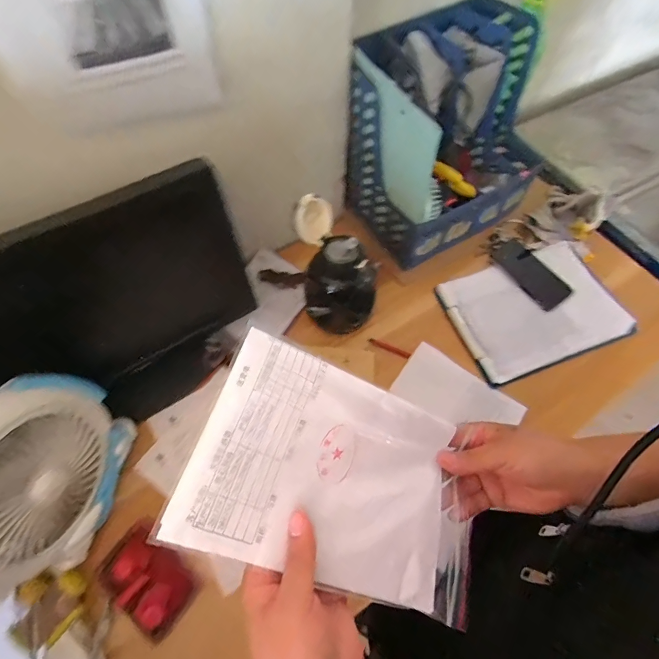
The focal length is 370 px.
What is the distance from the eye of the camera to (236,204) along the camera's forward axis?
626mm

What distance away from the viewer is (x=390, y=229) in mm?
728

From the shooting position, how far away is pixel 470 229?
76.4cm

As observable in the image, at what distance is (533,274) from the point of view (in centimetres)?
74.9

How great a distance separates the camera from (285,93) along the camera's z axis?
0.515 meters

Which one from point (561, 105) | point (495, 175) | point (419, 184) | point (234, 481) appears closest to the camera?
point (234, 481)

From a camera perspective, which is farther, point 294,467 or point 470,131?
point 470,131

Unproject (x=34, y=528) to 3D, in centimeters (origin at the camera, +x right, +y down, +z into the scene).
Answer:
(-34.8, 23.5, 44.1)

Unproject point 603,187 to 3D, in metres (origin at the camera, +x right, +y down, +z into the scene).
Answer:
(0.670, -0.347, 0.914)

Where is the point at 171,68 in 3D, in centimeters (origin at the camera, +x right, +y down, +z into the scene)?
(-18.0, -29.8, 42.6)

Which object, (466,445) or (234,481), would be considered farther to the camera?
(466,445)

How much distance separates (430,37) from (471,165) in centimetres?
25.8

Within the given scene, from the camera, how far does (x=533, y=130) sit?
102.7 centimetres

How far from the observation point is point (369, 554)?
28.8 cm

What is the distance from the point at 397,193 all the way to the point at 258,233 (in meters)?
0.257

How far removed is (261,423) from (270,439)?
0.014 meters

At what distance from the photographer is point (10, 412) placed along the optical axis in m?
0.410

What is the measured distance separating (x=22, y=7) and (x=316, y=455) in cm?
44.2

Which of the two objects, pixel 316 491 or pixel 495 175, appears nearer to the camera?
pixel 316 491

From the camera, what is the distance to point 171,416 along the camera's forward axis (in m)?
0.616

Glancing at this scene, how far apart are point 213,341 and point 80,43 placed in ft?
1.385

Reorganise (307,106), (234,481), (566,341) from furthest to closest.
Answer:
(566,341) > (307,106) > (234,481)

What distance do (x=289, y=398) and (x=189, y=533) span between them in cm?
10.8
